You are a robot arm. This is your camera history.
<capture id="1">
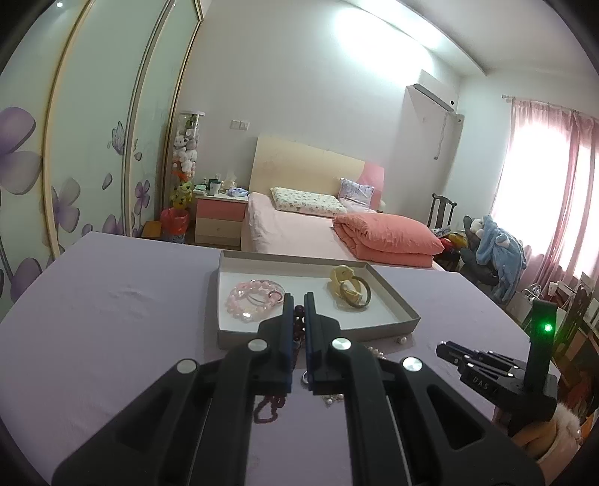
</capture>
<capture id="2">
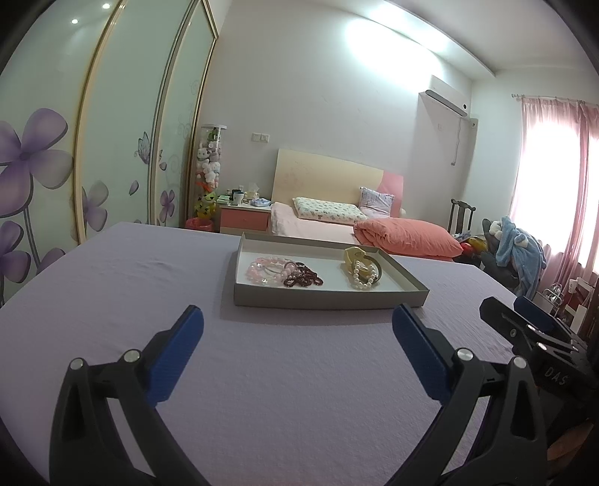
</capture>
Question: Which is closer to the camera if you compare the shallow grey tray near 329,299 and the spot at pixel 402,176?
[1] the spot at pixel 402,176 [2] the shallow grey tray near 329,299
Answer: [2]

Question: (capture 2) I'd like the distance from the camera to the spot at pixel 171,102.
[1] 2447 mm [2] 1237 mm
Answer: [2]

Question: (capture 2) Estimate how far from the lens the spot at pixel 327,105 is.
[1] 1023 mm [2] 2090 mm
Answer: [2]

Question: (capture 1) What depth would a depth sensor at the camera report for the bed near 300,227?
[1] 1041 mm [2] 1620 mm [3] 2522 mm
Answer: [2]

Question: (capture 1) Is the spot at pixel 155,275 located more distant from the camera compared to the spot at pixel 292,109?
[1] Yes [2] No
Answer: [2]

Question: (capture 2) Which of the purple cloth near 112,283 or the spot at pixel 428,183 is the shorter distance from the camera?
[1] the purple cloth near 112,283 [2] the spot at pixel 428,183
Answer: [1]

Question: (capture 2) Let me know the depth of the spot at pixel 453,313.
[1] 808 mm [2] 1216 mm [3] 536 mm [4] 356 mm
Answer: [4]

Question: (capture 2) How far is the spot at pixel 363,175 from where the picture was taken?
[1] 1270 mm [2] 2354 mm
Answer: [2]

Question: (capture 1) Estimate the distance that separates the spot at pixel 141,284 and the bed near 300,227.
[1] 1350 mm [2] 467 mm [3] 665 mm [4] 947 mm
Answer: [1]

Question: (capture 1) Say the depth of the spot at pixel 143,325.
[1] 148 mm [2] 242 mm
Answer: [2]

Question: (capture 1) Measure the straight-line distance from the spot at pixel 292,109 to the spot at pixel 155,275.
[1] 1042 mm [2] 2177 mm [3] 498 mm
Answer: [2]

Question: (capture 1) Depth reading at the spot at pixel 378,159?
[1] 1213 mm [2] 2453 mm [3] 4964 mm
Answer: [2]

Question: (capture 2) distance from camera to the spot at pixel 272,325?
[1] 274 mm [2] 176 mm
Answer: [1]

